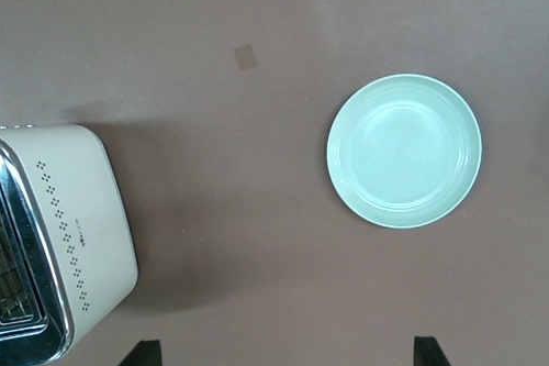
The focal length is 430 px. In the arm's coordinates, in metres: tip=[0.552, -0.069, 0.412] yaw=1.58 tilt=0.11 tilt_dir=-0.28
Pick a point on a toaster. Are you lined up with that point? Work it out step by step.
Toaster: pixel (48, 258)
Going straight down, the gripper lands at: (319, 172)
Gap right in the image ≈ -0.264 m
Gap up in the image ≈ -0.052 m
Image right, in the arm's axes = (cos(yaw), sin(yaw)) = (cos(1.58), sin(1.58)) = (-0.009, 1.000)
Image up, in the arm's axes = (-sin(yaw), cos(yaw)) = (-1.000, -0.009)
Move = gap right × image right + gap up × image up = -0.264 × (-0.009, 1.000) + (-0.052) × (-1.000, -0.009) = (0.054, -0.264) m
New position = tip + move = (0.552, -0.069) + (0.054, -0.264) = (0.606, -0.333) m
Distance to move = √(0.054² + (-0.264)²) = 0.269 m
Lined up (within 0.02 m)? 0.269 ≥ 0.02, so no
